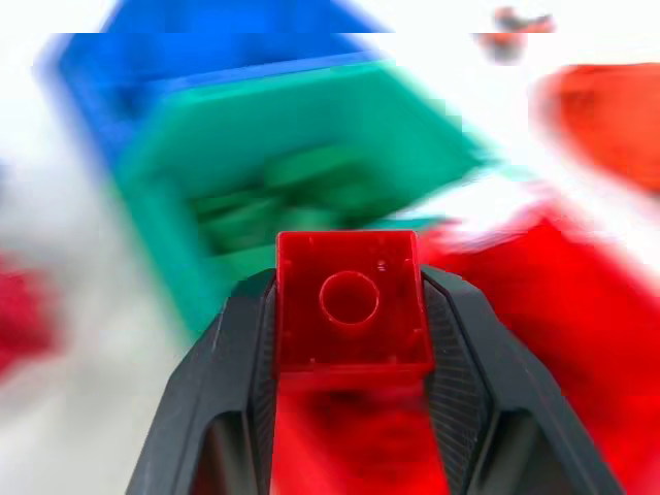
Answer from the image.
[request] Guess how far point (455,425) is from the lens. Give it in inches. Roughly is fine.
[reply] 3 in
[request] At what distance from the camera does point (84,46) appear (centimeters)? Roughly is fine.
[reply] 24 cm
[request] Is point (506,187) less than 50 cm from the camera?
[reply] yes
